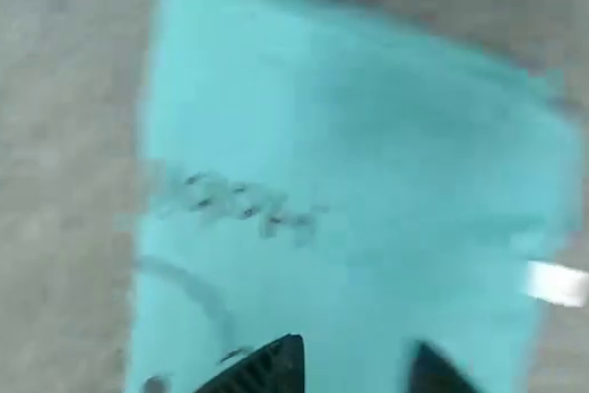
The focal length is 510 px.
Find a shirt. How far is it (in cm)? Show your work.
Position in the image: (352, 212)
Endpoints: (144, 209), (568, 237)
Span in the image = √((568 - 144)² + (237 - 209)²) = 425 px
Physical span ≈ 17.4 cm
Distance from the camera = focal length · physical span / span in the image = 510 · 17.4 / 425 = 20.9 cm
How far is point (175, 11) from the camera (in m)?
0.188
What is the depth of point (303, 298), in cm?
21.4
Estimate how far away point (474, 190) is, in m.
0.208
